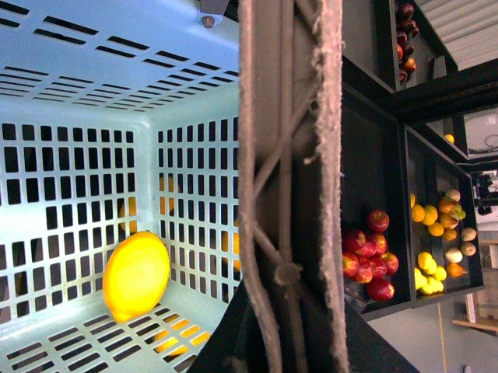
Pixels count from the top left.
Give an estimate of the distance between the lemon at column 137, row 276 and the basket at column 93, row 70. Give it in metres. roughly 0.193m
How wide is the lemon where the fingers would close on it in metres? roughly 0.062m
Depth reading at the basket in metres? roughly 0.200m
